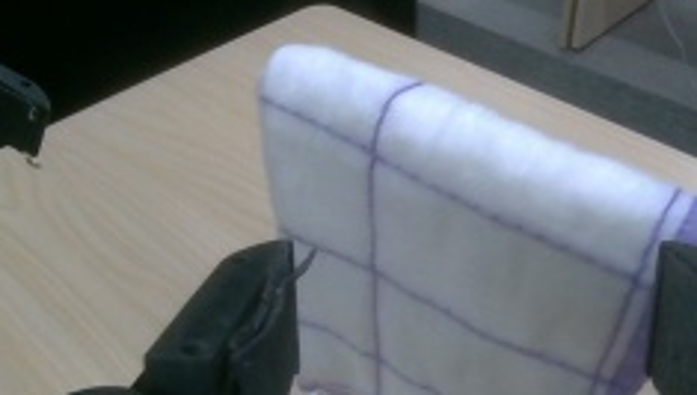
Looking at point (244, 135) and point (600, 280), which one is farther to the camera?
point (244, 135)

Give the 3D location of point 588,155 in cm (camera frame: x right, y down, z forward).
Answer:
(5.9, -1.0, 15.3)

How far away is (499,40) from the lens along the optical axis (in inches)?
72.65

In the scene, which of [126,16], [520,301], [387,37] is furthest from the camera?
[126,16]

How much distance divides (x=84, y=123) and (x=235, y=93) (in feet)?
0.407

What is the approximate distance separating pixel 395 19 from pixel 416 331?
1456mm

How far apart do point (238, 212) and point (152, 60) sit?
0.995m

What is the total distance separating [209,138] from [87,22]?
823 mm

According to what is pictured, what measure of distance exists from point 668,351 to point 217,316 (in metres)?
0.068

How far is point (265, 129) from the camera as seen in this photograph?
8.22 inches

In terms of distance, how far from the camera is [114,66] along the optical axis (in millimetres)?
1296

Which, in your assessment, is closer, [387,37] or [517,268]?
[517,268]

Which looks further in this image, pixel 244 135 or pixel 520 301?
pixel 244 135

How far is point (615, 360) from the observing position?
15.9 centimetres

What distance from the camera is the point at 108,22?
49.20 inches

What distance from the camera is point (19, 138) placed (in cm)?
22.6

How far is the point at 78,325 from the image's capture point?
394mm

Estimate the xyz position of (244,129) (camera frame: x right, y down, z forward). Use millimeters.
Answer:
(-81, -54, 530)

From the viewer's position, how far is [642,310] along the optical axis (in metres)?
0.144

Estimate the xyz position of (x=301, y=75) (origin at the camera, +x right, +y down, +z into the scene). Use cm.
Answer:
(-1.3, -3.6, 19.7)

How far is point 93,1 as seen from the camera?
121.6 cm

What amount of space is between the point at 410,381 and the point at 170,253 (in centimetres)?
24.4

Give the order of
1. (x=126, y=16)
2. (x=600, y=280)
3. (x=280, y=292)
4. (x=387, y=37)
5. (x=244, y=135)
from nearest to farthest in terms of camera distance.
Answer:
(x=280, y=292) → (x=600, y=280) → (x=244, y=135) → (x=387, y=37) → (x=126, y=16)
